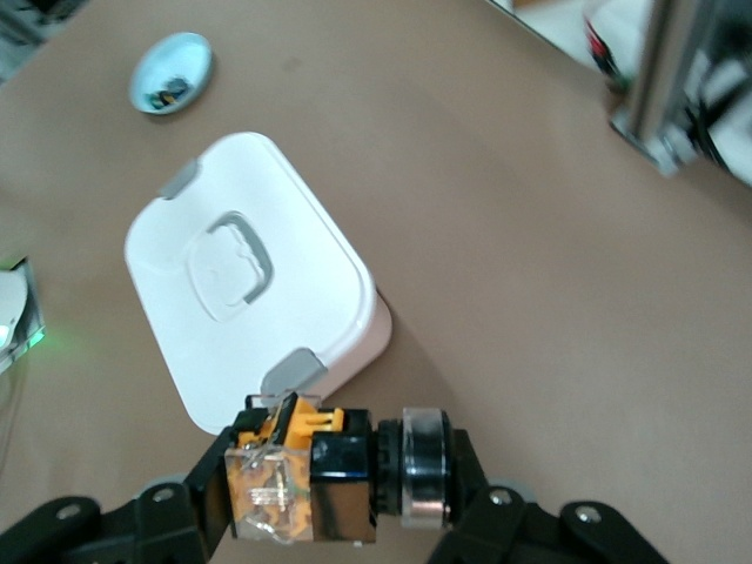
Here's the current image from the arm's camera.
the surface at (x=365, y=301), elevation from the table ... 13.3 centimeters
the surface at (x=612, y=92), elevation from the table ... 0.0 centimeters
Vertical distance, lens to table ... 52.8 centimeters
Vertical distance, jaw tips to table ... 36.9 centimeters
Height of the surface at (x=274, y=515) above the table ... 40.4 centimeters
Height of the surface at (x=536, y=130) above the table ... 0.0 centimeters
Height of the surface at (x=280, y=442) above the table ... 41.2 centimeters
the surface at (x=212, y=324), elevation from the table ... 13.6 centimeters
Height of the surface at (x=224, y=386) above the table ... 13.6 centimeters
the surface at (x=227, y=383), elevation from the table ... 13.6 centimeters
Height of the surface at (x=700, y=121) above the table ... 4.3 centimeters
